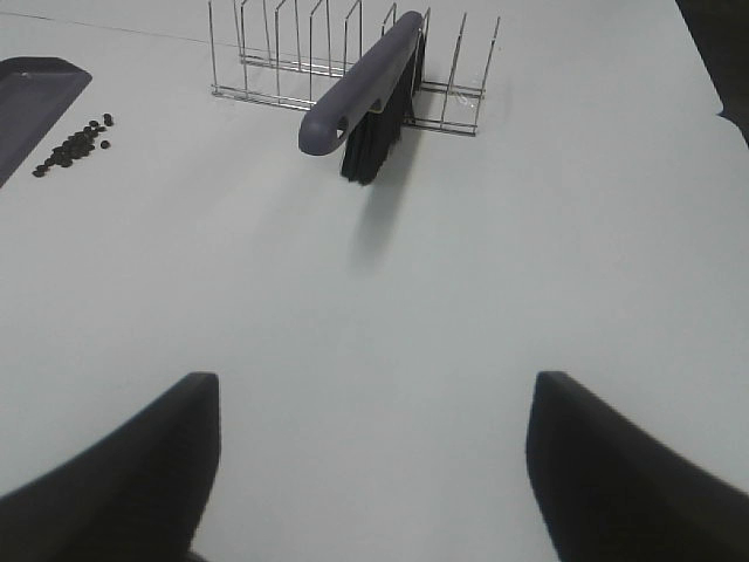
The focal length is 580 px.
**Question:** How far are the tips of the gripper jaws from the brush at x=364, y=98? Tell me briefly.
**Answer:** Around 364 millimeters, I'd say.

